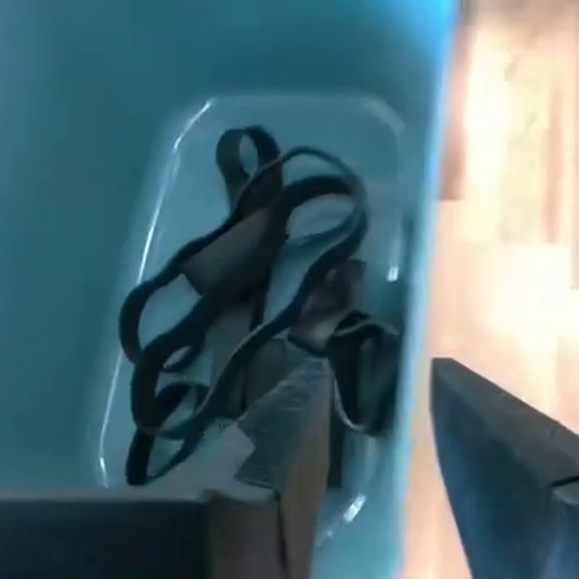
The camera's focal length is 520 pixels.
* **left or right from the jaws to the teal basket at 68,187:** left
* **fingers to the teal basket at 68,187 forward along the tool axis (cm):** 16
